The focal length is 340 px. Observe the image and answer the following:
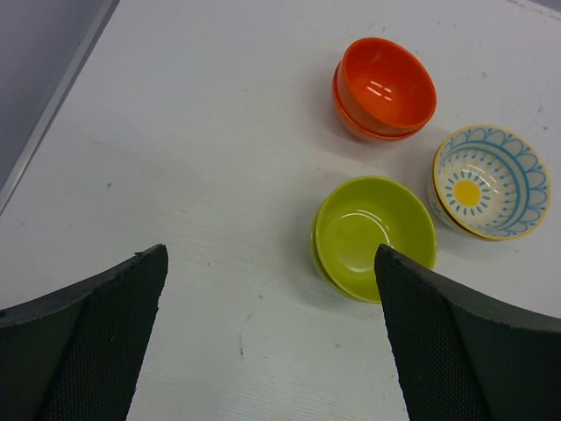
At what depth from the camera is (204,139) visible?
0.375 m

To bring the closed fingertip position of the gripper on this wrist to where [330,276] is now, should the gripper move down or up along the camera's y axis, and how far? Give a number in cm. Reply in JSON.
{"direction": "down", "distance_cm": 2.9}

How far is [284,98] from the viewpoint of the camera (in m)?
0.402

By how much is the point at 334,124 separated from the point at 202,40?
18.7 cm

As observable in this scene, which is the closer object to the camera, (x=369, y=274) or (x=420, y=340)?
(x=420, y=340)

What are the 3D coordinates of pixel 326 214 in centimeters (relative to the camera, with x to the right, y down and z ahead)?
(3.8, 0.1, 32.5)

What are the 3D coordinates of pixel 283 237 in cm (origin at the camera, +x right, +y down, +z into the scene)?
(-0.3, 2.5, 36.2)

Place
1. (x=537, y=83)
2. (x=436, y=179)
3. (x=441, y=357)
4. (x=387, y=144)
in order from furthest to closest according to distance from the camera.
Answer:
(x=537, y=83), (x=387, y=144), (x=436, y=179), (x=441, y=357)

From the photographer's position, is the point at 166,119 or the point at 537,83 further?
the point at 537,83

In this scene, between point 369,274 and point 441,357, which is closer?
point 441,357

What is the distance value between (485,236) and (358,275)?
0.130m

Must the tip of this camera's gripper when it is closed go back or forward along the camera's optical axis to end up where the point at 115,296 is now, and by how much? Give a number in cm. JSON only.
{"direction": "back", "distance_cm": 4.3}

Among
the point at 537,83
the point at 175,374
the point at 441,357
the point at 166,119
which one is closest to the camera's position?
the point at 441,357

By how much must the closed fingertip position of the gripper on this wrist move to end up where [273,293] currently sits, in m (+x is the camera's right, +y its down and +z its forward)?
(-0.005, 0.057, 0.198)

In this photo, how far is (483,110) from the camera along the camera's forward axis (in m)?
0.444

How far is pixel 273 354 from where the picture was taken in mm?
333

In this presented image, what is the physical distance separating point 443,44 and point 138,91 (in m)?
0.400

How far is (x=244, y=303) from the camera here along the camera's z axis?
0.340m

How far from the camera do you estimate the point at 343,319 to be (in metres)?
0.351

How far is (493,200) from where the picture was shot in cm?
39.0

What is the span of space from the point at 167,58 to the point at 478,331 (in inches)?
16.46

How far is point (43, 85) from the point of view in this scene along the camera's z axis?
378 millimetres

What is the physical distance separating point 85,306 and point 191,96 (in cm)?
33.8

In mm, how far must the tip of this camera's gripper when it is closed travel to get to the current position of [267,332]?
211

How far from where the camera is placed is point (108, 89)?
371mm

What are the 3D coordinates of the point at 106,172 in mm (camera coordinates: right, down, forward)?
(-185, -42, 349)

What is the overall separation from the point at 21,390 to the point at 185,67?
15.24 inches
